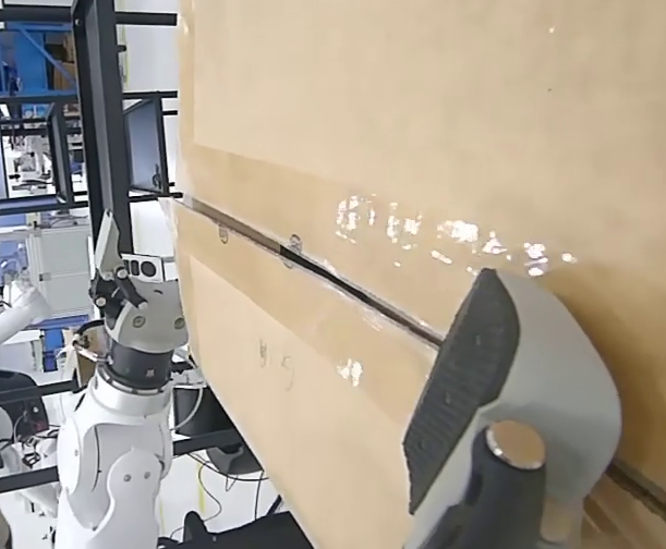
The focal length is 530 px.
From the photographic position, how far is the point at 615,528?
4.14 inches

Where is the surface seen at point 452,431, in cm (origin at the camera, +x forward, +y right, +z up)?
(9.0, 1.8, -2.6)

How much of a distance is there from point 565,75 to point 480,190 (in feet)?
0.097

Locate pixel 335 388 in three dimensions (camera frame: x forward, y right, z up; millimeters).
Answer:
(187, -1, -41)

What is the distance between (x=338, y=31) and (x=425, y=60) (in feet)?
0.127

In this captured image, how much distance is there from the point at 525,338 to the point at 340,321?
95 millimetres

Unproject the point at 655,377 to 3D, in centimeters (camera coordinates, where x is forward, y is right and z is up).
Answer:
(9.7, 5.3, -1.8)

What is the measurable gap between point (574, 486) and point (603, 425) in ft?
0.033

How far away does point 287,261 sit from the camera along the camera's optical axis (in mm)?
205

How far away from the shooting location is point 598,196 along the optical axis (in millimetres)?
101

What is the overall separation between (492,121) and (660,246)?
41 mm

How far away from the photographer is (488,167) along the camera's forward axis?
0.121 meters

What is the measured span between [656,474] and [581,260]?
37 mm

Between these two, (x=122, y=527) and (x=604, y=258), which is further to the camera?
(x=122, y=527)

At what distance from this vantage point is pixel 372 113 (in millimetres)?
151

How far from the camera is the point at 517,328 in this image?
3.59 inches

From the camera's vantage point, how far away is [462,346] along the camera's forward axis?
0.324ft

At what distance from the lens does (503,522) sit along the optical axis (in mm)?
73

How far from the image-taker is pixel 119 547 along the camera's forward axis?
42.5 cm
